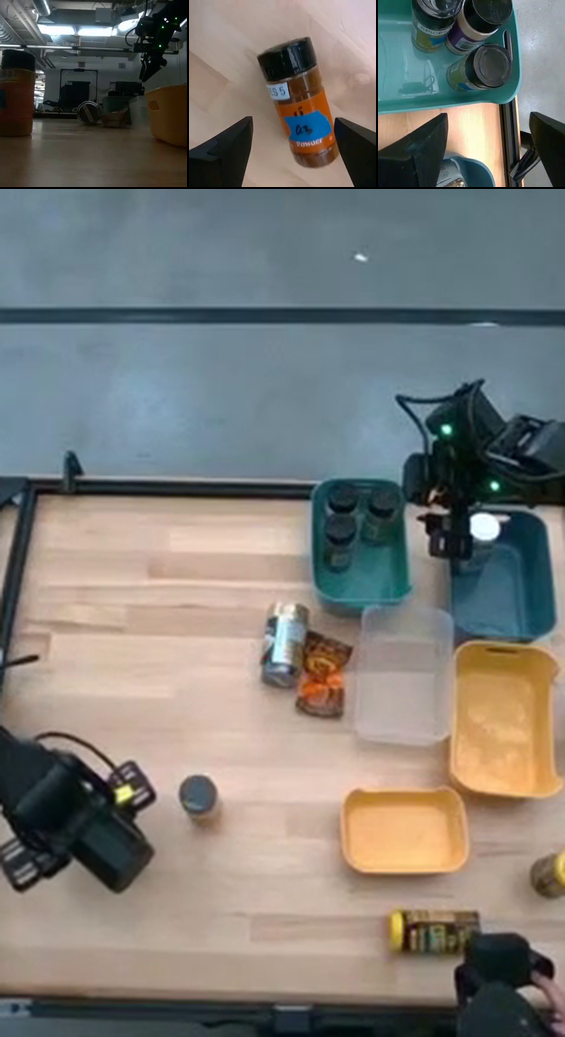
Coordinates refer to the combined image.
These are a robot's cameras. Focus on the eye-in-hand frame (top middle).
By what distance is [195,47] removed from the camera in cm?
16.5

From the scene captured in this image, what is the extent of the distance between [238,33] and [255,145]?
128 mm

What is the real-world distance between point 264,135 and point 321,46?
0.380 feet

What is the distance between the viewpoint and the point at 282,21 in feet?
0.500

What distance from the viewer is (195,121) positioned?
0.196 m

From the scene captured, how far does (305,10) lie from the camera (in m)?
0.148

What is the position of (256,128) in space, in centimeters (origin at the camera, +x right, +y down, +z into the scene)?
(-3.1, 4.0, 19.3)

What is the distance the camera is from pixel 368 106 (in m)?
0.176

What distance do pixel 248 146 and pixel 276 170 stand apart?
13.6 cm

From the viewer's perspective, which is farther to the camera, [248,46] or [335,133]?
[248,46]

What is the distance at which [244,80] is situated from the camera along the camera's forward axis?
17.4 centimetres

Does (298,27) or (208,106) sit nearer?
(298,27)

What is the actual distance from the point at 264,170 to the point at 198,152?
0.170 m

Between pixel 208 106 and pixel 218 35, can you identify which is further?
pixel 208 106

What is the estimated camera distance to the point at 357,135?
8.1 cm

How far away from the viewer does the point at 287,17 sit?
0.151 metres

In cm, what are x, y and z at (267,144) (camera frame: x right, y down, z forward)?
(-1.8, 6.1, 19.9)

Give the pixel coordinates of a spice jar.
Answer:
[298, 101]
